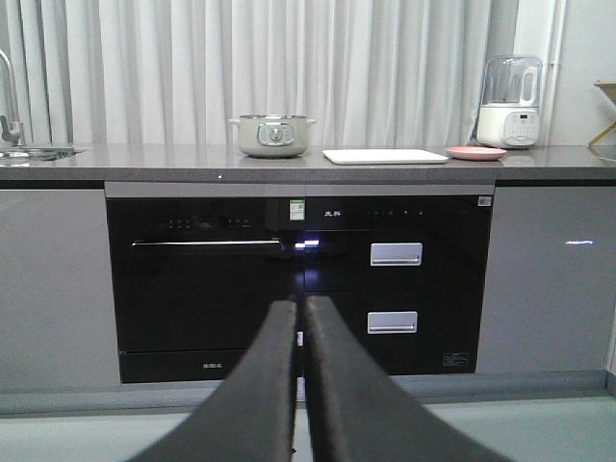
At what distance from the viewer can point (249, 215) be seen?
1.426m

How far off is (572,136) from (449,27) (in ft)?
2.366

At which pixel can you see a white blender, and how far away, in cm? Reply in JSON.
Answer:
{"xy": [509, 101], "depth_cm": 188.7}

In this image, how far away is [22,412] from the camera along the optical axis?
5.033 feet

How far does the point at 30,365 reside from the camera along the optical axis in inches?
58.68

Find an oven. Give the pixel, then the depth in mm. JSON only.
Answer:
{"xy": [203, 279], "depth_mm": 1460}

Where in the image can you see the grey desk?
(193,153)

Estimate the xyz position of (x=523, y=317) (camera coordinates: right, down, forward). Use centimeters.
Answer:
(74.9, 34.6, 157.0)

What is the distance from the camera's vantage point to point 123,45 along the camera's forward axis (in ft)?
6.251

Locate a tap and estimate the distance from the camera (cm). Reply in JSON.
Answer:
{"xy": [14, 127], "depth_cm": 169.6}

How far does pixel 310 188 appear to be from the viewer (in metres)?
1.419

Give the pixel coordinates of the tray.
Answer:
[385, 157]

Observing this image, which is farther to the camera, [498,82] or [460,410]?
[498,82]

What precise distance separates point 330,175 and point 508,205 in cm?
56.4

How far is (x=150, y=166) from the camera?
137.5cm

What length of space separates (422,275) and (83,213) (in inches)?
41.12

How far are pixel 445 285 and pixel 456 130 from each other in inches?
31.17

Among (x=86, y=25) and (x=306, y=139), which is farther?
(x=86, y=25)

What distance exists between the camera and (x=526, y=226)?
4.887 ft

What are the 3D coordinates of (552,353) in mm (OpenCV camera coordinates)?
(870, 479, 1613)

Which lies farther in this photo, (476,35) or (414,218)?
(476,35)

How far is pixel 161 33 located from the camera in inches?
74.49

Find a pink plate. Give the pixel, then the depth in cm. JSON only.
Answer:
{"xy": [476, 153], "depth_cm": 154.7}
